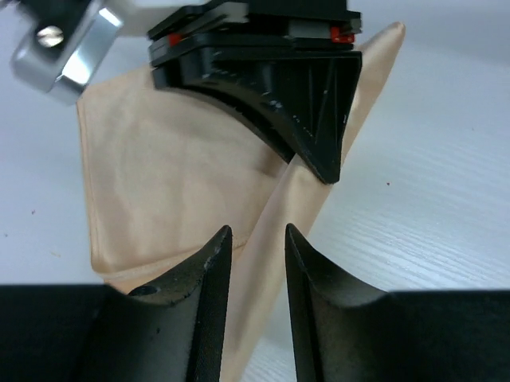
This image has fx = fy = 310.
Please say distance from gripper finger tip until the beige cloth at (174,169).
Answer: 129 mm.
